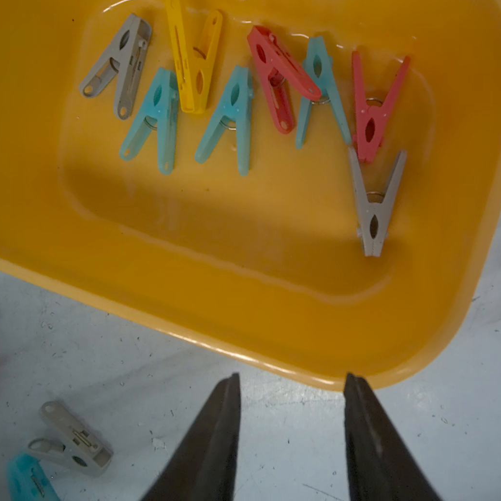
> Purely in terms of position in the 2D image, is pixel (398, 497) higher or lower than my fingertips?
In the 2D image, pixel (398, 497) appears lower than the fingertips.
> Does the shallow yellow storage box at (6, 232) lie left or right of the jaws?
With the gripper as reference, the shallow yellow storage box sits to the left.
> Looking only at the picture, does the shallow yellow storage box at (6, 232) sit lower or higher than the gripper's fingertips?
The shallow yellow storage box at (6, 232) is higher in the picture.
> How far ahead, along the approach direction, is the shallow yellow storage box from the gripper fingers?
Along the gripper's pointing direction, the shallow yellow storage box lies ahead of the fingertips by 8.8 cm.
